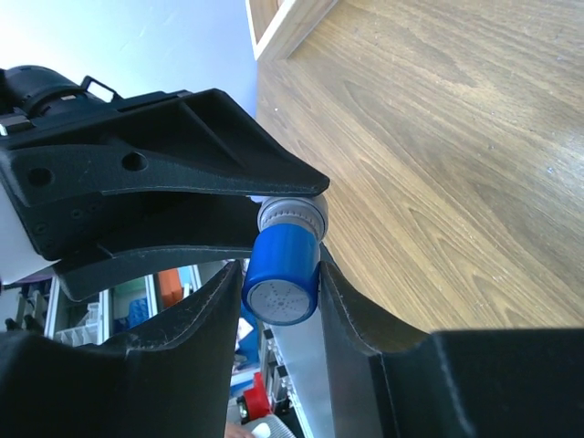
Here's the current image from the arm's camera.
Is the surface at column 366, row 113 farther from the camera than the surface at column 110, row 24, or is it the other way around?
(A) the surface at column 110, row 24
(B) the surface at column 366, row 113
(A)
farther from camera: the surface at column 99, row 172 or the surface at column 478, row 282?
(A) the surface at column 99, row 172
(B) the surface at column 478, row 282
(B)
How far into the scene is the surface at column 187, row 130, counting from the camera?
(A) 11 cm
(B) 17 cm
(B)
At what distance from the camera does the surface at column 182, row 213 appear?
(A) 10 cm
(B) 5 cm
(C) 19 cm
(C)
